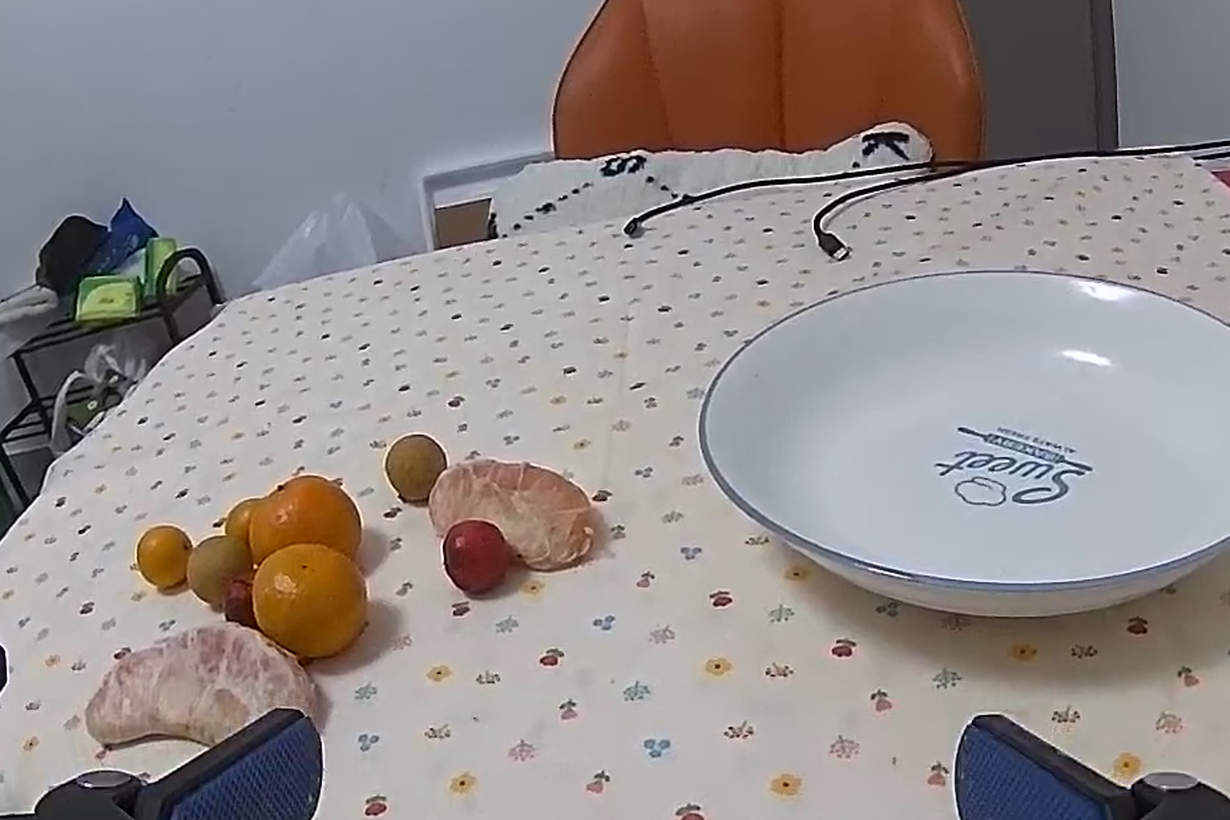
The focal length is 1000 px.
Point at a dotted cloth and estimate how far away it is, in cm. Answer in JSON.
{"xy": [668, 764], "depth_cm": 25.8}
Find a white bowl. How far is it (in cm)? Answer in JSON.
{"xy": [971, 440], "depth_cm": 35.0}
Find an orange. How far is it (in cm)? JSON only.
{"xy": [306, 590], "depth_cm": 30.9}
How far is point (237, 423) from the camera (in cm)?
50.0
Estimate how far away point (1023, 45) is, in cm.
164.5
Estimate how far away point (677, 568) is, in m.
0.330
